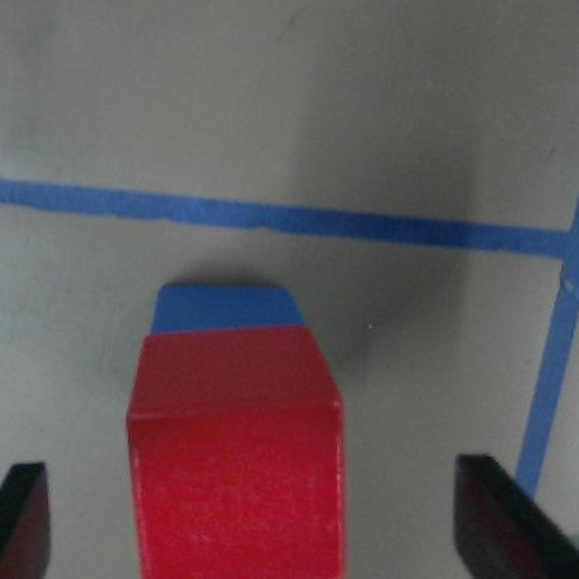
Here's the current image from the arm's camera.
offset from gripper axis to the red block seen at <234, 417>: 4 millimeters left / 16 millimeters up
